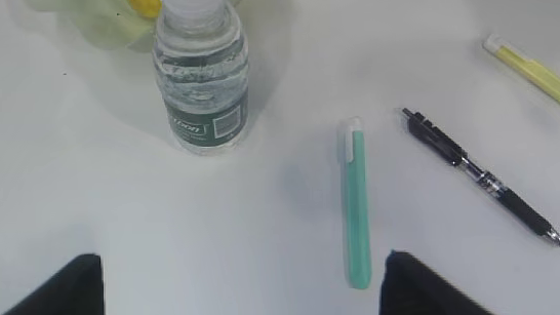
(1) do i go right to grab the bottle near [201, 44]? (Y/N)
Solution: N
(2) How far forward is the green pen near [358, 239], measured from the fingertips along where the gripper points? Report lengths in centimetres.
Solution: 21.3 centimetres
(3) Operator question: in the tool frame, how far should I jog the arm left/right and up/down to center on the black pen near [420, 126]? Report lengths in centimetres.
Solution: 14.0 centimetres to the right, 4.6 centimetres down
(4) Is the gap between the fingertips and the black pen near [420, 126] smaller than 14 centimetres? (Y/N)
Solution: N
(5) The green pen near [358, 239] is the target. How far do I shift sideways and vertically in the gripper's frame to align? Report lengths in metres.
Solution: 0.086 metres to the right, 0.111 metres down
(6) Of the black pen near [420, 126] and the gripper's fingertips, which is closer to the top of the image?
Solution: the black pen near [420, 126]
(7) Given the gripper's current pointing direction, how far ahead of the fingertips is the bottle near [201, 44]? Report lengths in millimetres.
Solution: 169 millimetres
